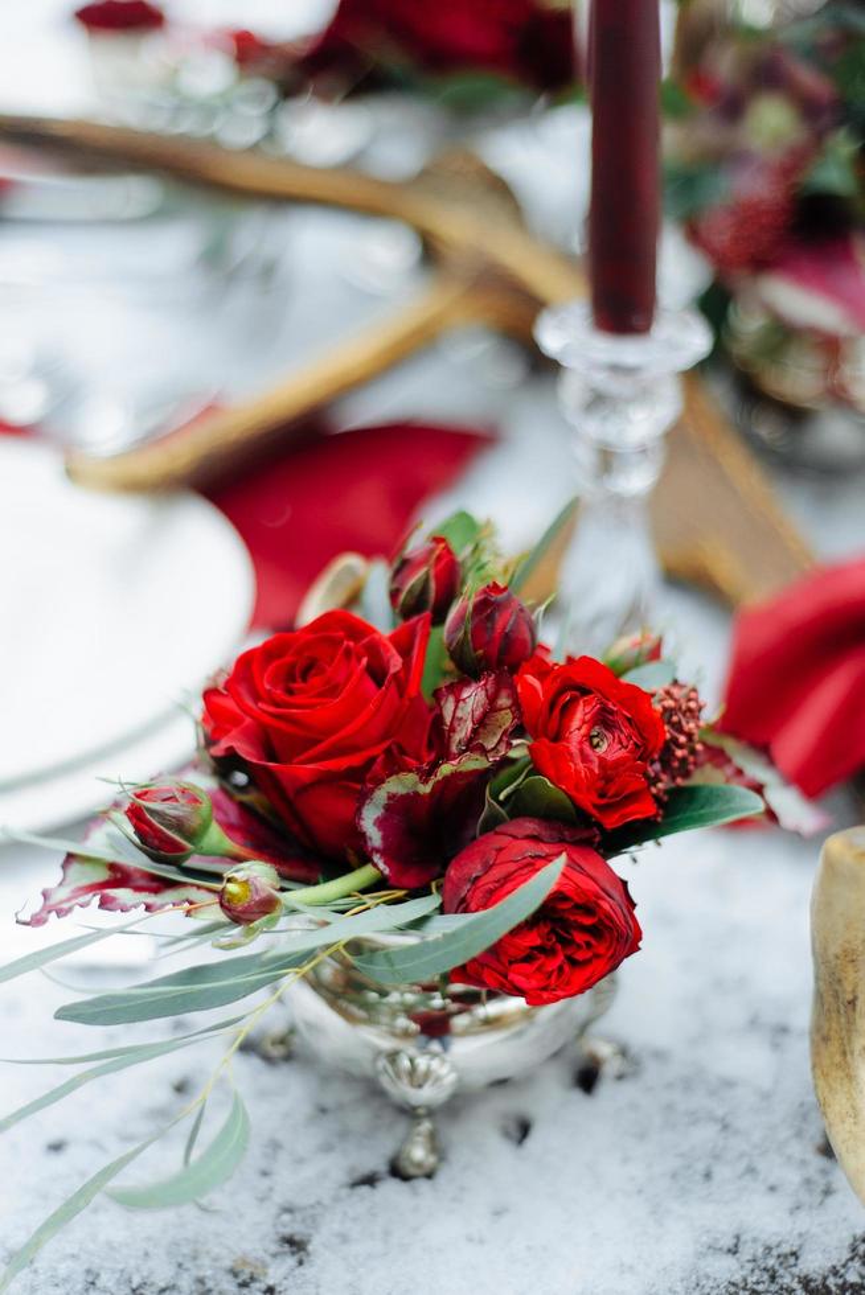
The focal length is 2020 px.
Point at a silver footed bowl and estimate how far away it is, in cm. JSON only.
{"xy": [431, 1037], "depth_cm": 55.3}
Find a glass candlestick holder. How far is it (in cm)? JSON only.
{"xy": [617, 460], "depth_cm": 69.9}
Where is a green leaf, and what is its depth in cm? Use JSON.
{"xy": [234, 971], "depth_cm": 50.5}
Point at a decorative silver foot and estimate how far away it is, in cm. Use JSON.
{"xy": [419, 1100], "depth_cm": 56.3}
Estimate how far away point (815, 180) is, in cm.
81.9
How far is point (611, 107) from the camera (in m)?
0.619
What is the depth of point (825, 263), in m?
0.829
